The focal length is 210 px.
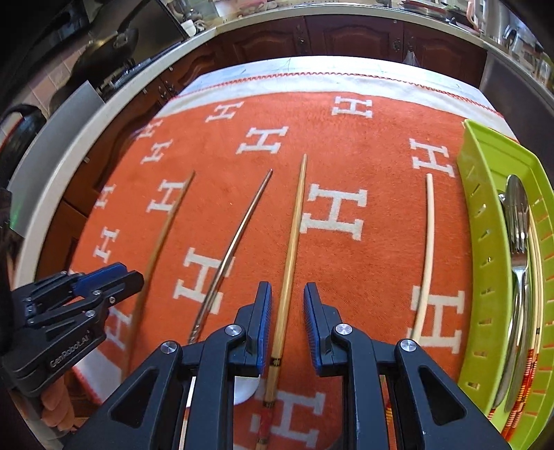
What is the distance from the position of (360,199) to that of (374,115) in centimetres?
12.3

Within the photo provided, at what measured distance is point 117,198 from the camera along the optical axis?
23.3 cm

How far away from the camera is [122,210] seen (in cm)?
21.8

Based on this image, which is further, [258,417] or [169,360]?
[258,417]

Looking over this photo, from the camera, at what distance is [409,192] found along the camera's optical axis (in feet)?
0.497

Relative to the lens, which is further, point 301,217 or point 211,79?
point 211,79

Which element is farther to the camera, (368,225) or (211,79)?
(211,79)

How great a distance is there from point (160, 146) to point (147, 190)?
9.1 cm

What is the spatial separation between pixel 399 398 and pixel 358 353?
2.5 cm

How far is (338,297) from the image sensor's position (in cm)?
13.1

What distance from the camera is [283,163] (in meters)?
0.188

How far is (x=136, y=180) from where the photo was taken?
0.237 m

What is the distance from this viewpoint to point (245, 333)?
0.078 meters

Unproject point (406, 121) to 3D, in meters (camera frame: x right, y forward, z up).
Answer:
(0.137, 0.187, 0.132)

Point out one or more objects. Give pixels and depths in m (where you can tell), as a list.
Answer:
- green tray [485,242]
- bamboo chopstick [291,249]: 0.148 m

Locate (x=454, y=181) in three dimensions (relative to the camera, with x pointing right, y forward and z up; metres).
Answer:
(0.155, 0.147, 0.052)

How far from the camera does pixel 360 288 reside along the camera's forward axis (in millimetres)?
130

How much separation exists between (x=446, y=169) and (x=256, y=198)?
182 millimetres
